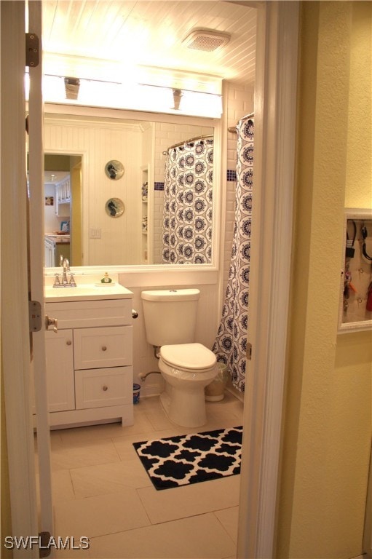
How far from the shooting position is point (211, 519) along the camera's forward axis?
2043 millimetres

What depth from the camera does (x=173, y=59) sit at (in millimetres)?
2906

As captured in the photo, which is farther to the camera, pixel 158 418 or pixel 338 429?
pixel 158 418

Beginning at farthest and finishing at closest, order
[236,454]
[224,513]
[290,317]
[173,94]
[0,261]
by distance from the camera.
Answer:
[173,94], [236,454], [224,513], [290,317], [0,261]

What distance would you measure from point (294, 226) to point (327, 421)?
684mm

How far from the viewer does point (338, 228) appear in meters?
1.46

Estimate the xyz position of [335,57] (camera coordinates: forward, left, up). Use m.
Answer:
(1.39, -0.46, 0.69)

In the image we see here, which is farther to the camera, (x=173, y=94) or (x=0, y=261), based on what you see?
(x=173, y=94)

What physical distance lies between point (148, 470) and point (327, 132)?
191 cm

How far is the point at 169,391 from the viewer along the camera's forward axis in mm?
3271

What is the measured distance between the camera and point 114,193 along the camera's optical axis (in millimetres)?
3250

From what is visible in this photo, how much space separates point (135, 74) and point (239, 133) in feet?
2.66

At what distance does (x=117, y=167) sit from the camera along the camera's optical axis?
128 inches

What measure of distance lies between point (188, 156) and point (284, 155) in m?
2.08

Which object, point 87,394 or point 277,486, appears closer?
point 277,486

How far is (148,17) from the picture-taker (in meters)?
2.28

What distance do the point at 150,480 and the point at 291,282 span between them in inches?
56.3

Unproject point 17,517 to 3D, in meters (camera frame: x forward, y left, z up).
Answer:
(1.38, 0.52, -0.73)

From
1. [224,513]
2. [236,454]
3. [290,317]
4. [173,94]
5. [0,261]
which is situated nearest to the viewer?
[0,261]

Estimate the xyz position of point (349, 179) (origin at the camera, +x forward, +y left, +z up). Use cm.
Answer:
(149, -54, 33)

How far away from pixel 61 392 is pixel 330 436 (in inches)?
67.8

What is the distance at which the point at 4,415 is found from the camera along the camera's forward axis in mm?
1325

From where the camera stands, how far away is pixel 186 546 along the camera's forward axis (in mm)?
1866
